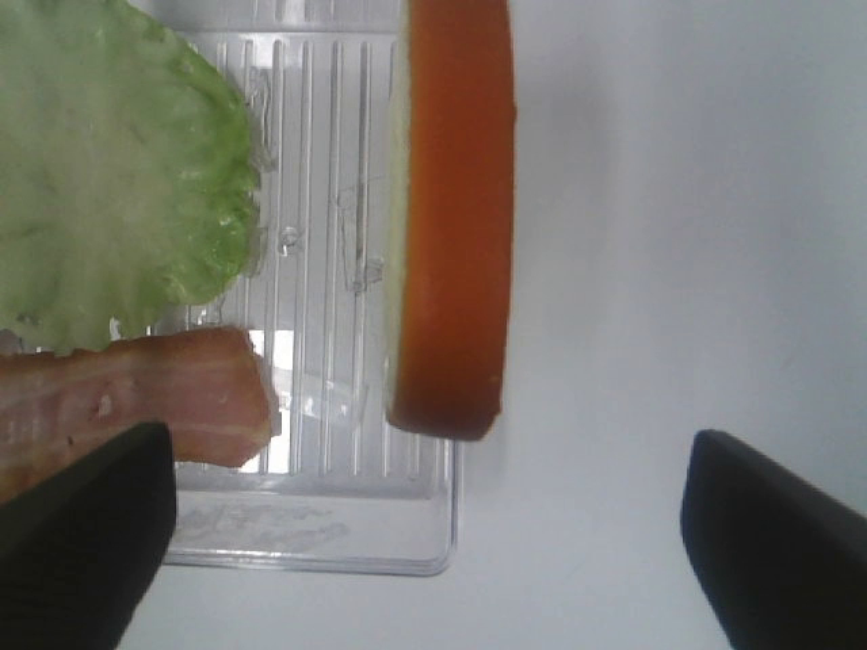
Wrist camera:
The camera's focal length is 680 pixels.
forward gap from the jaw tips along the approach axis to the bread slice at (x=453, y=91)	0.013 metres
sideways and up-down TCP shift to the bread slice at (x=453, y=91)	Right 0.003 metres, up 0.065 metres
